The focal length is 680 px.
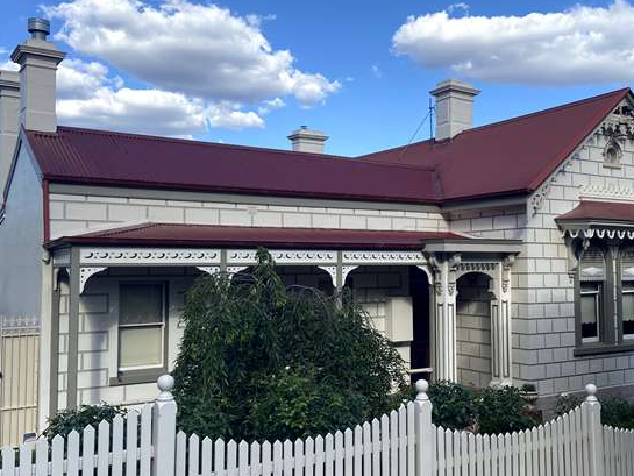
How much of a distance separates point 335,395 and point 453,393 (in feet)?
10.4

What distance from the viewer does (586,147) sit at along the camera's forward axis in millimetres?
14790

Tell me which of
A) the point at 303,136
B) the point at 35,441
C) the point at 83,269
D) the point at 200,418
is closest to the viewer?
the point at 35,441

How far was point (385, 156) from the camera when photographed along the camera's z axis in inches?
863

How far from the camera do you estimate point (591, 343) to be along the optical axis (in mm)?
14782

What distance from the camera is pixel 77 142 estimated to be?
13.1m

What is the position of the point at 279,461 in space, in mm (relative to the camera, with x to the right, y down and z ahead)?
(-296, 1793, 5468)

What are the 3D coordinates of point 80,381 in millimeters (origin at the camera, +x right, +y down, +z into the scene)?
(-3968, 2411, 11655)

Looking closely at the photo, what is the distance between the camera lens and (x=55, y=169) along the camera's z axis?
11850 mm

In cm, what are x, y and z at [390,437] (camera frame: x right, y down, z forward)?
(66, 179, 607)

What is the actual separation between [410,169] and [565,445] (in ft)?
33.7

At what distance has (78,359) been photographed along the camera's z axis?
1136cm

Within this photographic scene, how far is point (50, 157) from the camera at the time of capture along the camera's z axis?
12.2 metres

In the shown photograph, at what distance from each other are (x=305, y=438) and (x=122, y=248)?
5.55 metres

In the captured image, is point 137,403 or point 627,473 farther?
point 137,403

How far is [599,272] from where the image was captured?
14.9 m

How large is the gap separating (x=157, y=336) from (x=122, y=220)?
2.20 meters

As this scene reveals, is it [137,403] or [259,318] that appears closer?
[259,318]

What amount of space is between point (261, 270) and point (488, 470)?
3184 millimetres

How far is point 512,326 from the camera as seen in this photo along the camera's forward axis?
14.0 m

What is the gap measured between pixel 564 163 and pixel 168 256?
8.60 m

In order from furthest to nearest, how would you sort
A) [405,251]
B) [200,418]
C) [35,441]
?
1. [405,251]
2. [200,418]
3. [35,441]
